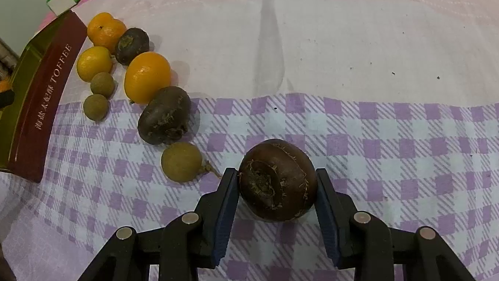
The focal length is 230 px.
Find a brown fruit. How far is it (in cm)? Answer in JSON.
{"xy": [277, 183], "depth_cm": 9.7}
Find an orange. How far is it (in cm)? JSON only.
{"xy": [148, 73], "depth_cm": 13.6}
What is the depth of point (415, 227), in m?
0.102
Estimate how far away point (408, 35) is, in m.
0.160
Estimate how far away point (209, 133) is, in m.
0.141
